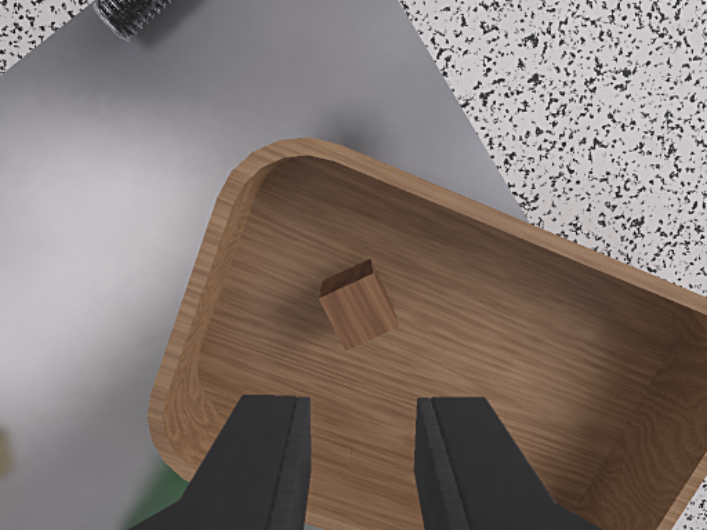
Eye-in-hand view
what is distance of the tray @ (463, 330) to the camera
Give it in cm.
It's about 21.7 centimeters away.
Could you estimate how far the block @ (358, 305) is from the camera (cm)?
18.7 centimeters, roughly.
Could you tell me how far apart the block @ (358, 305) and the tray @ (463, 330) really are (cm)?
~5.7 centimeters
